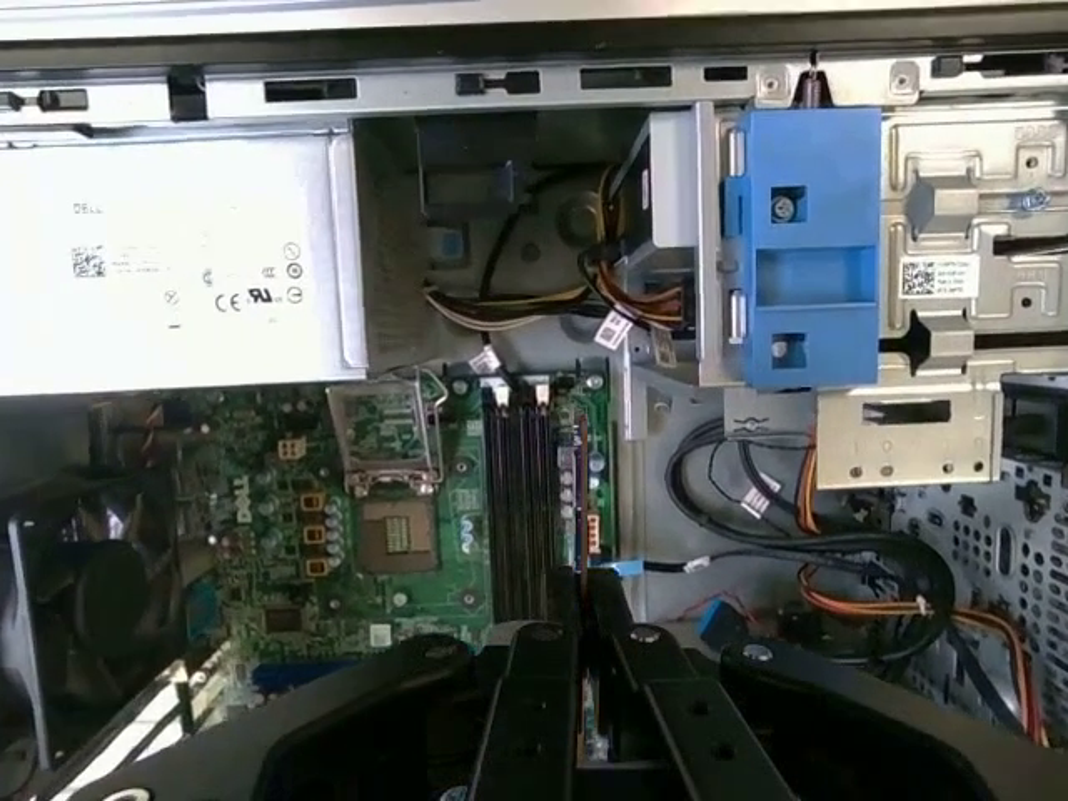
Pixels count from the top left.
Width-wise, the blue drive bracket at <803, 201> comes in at 5 centimetres.
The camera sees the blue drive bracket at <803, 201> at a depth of 20 centimetres.
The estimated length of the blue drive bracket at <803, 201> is 8 centimetres.
